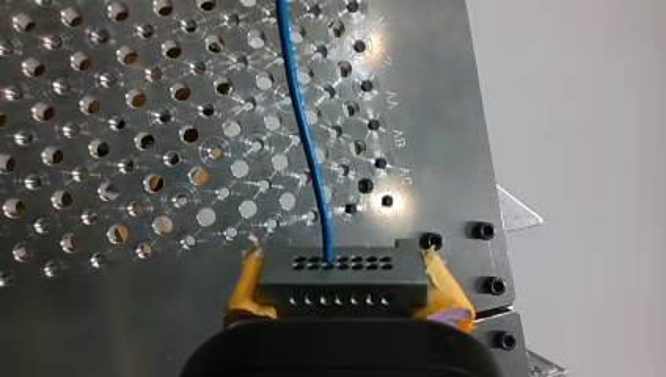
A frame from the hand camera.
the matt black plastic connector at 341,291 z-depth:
118 mm
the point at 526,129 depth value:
282 mm
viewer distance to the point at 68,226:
215 mm
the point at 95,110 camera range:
219 mm
